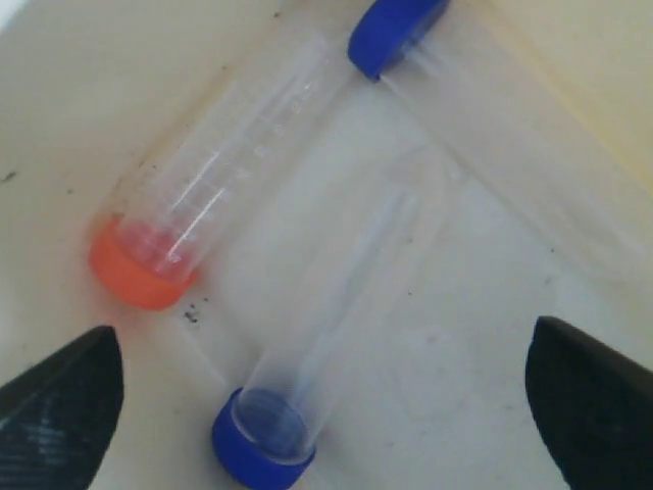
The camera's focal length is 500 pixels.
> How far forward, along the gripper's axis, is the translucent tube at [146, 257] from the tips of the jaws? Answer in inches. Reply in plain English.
Ignoring sideways offset, the translucent tube at [146, 257] is ahead of the fingertips along the gripper's pointing direction by 1.9 in.
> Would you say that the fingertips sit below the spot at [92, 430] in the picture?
No.
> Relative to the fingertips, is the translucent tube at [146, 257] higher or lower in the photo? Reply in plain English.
The translucent tube at [146, 257] is higher in the photo.
